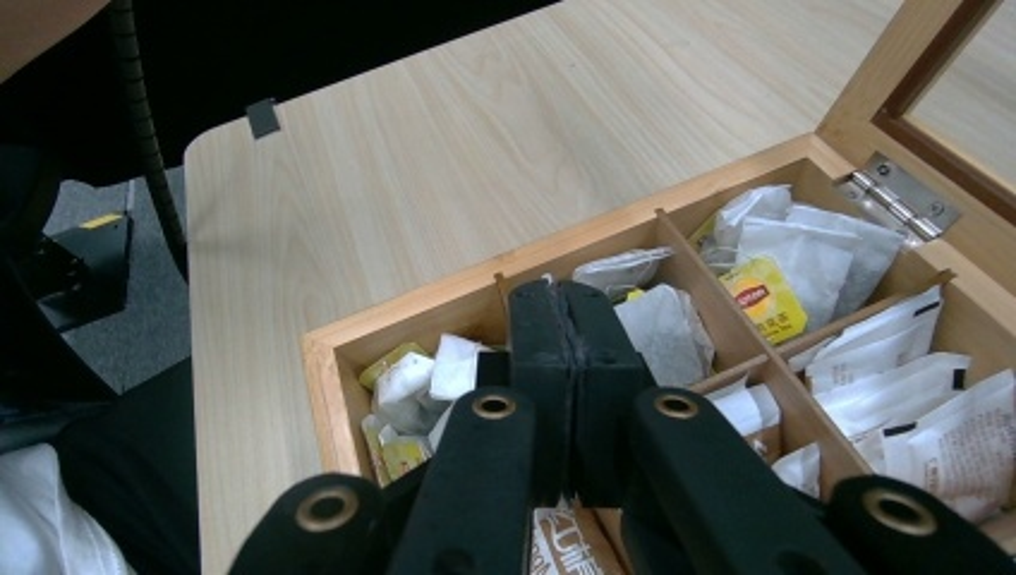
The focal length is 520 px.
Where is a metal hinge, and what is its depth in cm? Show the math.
Pixel: (894, 197)
Edge pixels: (858, 172), (941, 234)
Size in pixels = sqrt((941 - 858)^2 + (234 - 172)^2) = 104 px
True size: about 3.7 cm
Distance from the camera = focal length * true size / size in pixels = 520 * 3.7 / 104 = 18.5 cm
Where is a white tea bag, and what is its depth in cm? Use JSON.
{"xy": [875, 247], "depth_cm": 18.9}
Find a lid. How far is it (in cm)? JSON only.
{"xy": [928, 85], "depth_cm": 18.7}
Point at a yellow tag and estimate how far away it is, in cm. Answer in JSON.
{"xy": [756, 283], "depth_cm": 19.5}
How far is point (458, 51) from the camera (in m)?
0.42
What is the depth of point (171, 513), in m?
0.29
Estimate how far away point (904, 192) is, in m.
0.19
